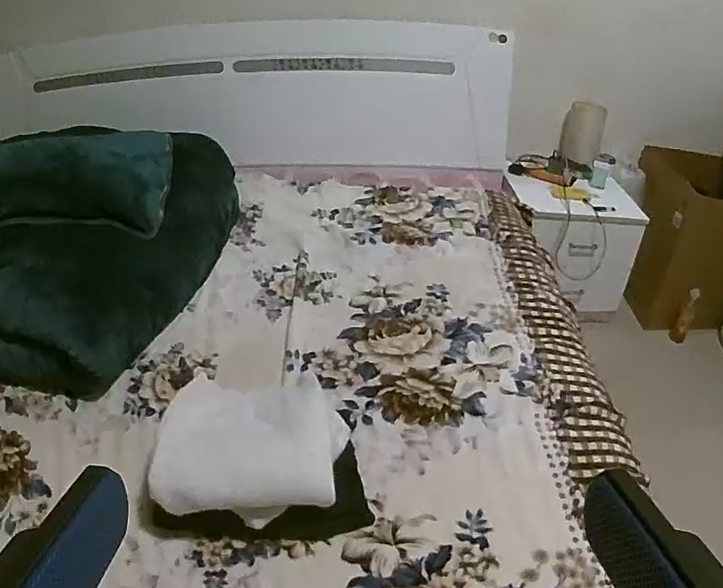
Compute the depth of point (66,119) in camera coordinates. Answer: about 1.6 metres
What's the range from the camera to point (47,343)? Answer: about 0.8 metres
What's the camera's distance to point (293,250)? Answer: about 1.3 metres
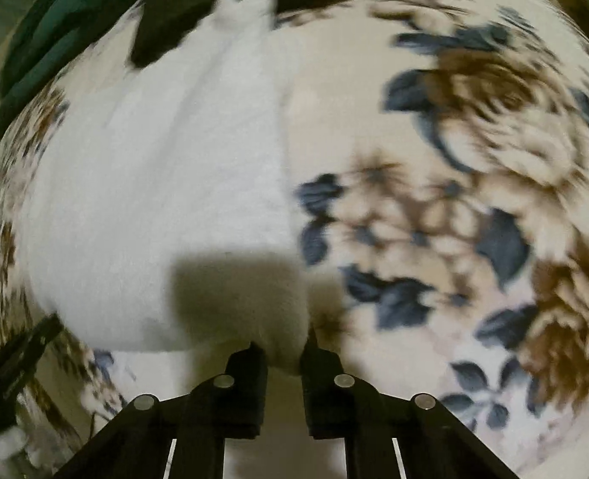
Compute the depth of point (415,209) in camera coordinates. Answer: about 0.1 metres
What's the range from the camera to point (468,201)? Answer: about 0.1 metres
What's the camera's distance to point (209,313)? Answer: about 0.1 metres
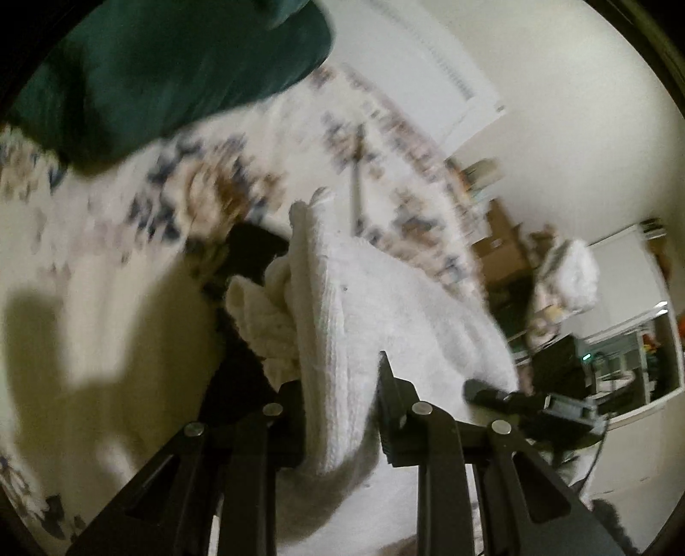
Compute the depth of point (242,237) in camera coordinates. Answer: about 0.2 metres
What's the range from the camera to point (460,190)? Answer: about 1.2 metres
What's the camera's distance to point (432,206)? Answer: about 0.7 metres
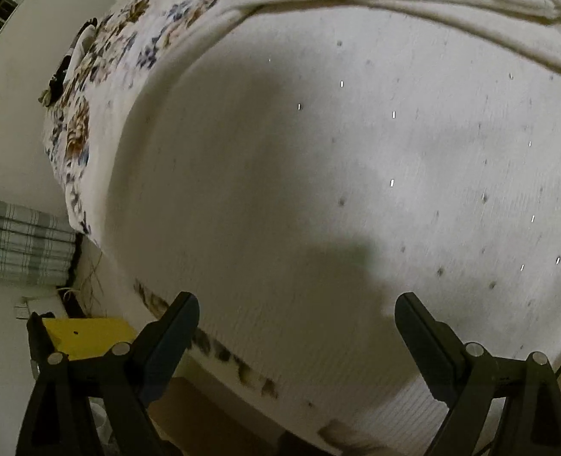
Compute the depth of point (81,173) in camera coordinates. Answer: about 0.4 metres
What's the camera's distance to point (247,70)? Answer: about 0.2 metres
